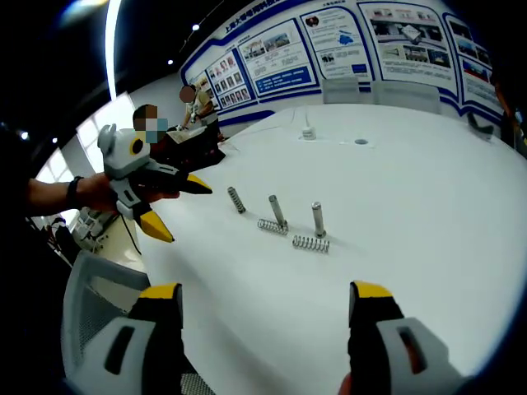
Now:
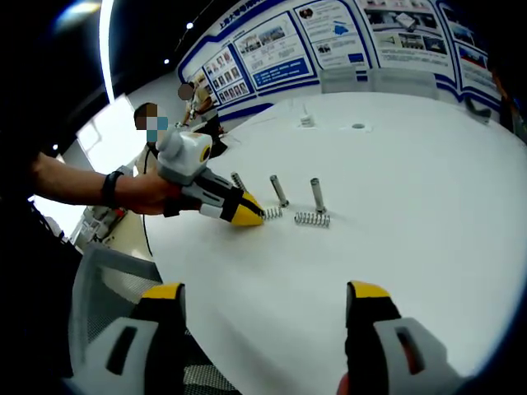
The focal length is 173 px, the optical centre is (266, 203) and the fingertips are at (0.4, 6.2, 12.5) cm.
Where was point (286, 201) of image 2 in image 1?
[284, 221]
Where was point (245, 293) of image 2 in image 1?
[244, 301]
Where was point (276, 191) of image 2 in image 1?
[274, 212]
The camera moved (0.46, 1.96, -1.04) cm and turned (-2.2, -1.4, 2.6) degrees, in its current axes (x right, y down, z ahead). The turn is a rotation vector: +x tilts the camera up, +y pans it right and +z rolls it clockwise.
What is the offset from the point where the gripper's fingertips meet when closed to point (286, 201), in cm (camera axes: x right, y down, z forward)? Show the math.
Match in image 1: (284, 221)
Lens distortion: too large to triangulate
Depth by eye ≈ 28.7 cm
Right of the camera = (x − centre x) × depth ÷ focal length = (286 − 266) × 28.7 ÷ 173 = 3.3 cm
Down from the camera = (y − centre y) × depth ÷ focal length = (201 − 203) × 28.7 ÷ 173 = -0.3 cm
Offset = (right, down, depth) − fingertips = (3.3, -0.3, 28.7) − (0.4, 6.2, 12.5) = (2.9, -6.5, 16.2) cm
Between the fingers? no
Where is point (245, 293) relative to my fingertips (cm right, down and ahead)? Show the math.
Match in image 1: (244, 301)
Lens distortion: too large to triangulate
Depth by eye ≈ 19.8 cm
Right of the camera ≈ -2.6 cm
Down from the camera ≈ 11.4 cm
Offset = (right, down, depth) − fingertips = (-2.6, 11.4, 19.8) − (0.4, 6.2, 12.5) = (-3.0, 5.2, 7.3) cm
Between the fingers? no
